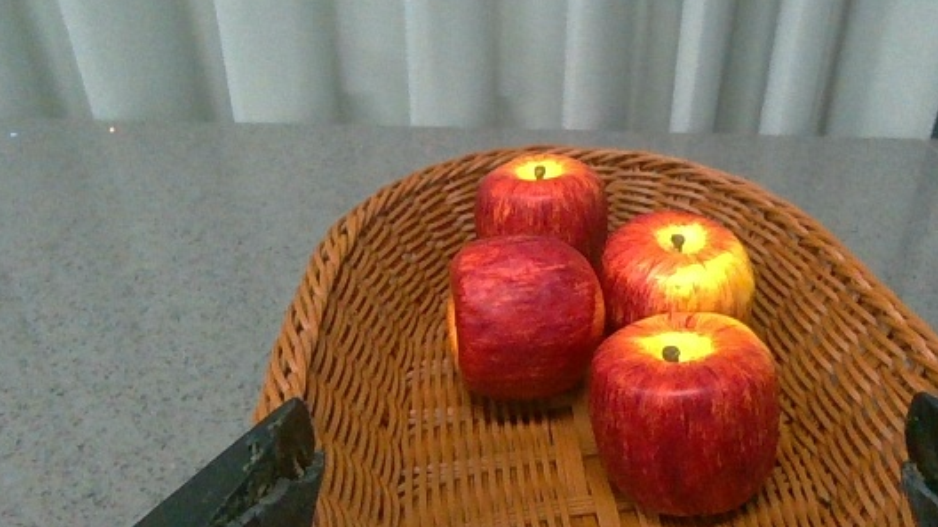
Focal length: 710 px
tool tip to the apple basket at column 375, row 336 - 23 cm
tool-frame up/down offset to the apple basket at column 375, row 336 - down: 12 cm
